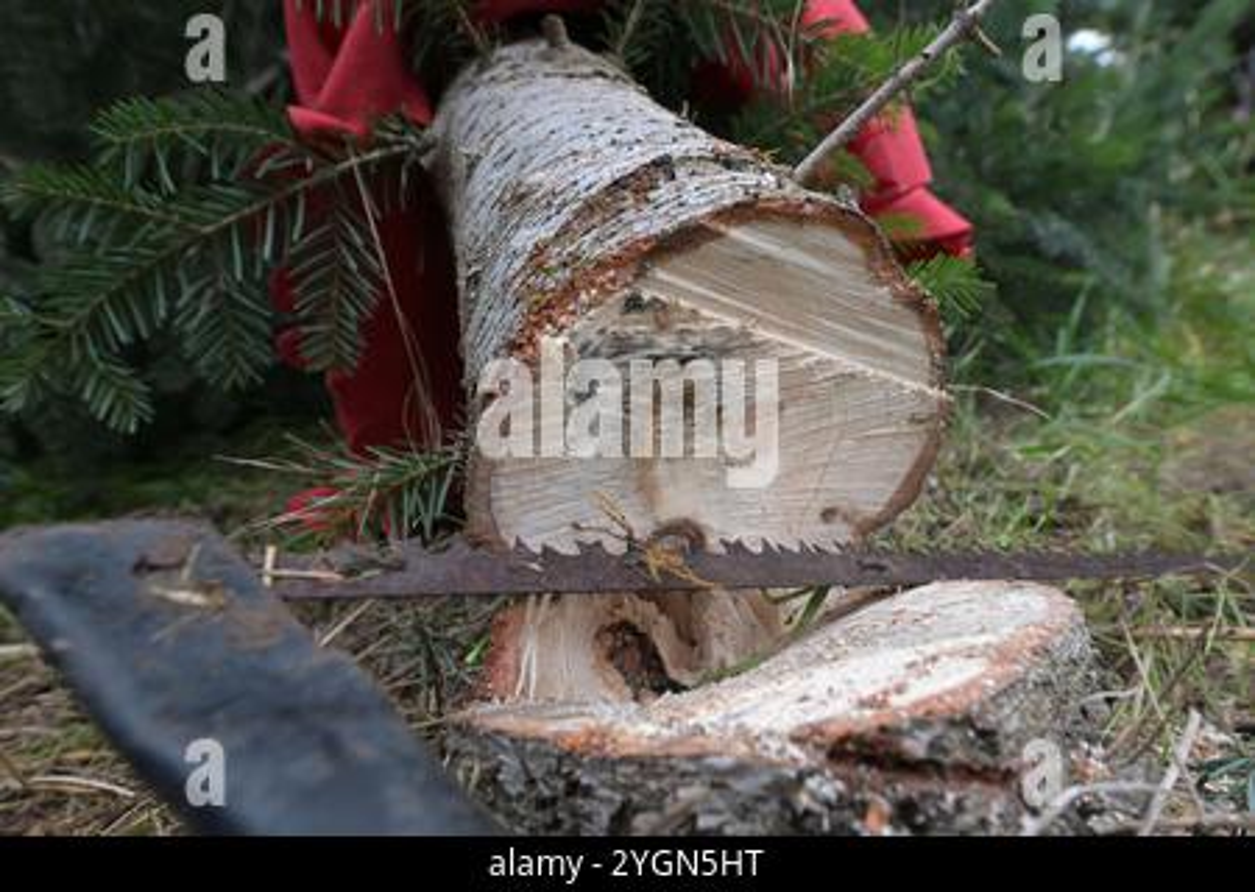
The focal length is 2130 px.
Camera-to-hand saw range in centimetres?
70.6
